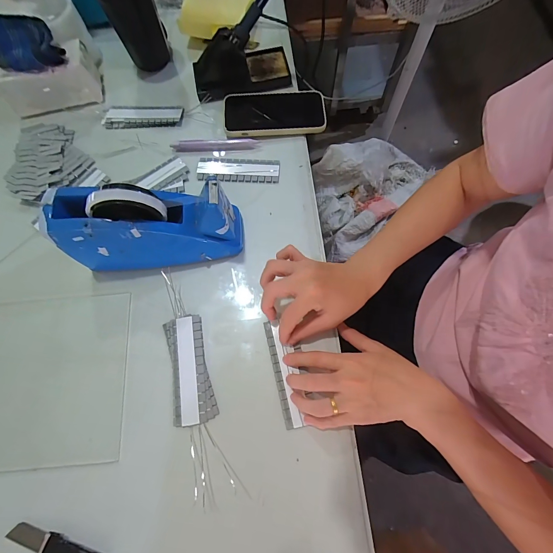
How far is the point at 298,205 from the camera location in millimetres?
436

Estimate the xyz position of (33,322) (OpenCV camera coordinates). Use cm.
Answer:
(-32.1, 6.1, 39.2)

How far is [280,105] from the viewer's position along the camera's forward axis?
0.528 meters

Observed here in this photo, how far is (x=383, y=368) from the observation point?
31.5 cm

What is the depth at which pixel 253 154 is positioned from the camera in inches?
18.26

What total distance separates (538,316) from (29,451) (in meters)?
0.541

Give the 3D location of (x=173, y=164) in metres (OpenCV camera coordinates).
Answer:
(-0.161, -0.173, 0.463)

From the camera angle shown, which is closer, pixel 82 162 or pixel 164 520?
pixel 164 520

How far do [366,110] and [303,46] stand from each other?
51.9cm

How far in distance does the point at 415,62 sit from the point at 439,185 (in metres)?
0.742

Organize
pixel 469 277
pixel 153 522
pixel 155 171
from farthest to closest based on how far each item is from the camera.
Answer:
pixel 155 171, pixel 469 277, pixel 153 522

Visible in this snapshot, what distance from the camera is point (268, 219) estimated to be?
433 mm

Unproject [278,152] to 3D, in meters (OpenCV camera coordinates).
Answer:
(0.003, -0.193, 0.464)

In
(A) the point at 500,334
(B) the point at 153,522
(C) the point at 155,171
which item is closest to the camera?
(A) the point at 500,334

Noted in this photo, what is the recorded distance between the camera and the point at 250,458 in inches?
13.20

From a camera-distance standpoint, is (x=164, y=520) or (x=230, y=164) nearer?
(x=164, y=520)

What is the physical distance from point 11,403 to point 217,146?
0.441 metres

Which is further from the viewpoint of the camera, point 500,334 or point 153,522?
point 153,522

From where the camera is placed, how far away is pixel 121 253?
0.370 m

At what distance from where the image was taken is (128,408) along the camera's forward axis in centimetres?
35.4

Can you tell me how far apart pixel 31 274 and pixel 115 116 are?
0.935 feet

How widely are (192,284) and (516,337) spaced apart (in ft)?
1.172

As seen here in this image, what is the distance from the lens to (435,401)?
0.977 feet
